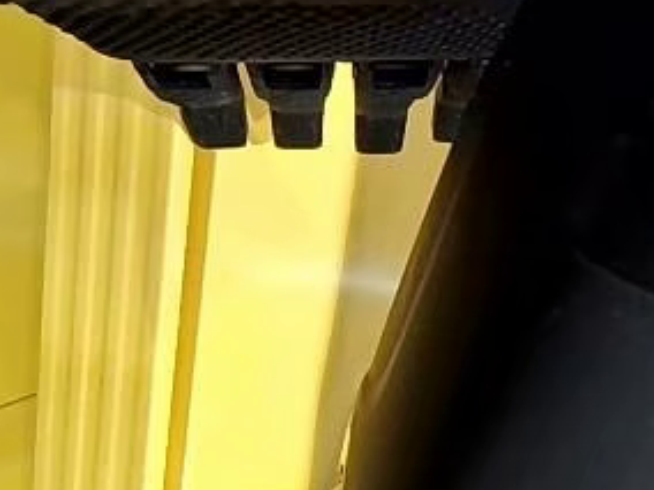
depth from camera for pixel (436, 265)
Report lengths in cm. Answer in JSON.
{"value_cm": 7.4}

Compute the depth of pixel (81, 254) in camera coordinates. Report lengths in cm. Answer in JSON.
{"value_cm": 24.0}

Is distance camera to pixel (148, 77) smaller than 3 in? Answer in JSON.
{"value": false}

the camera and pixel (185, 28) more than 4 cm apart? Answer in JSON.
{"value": true}

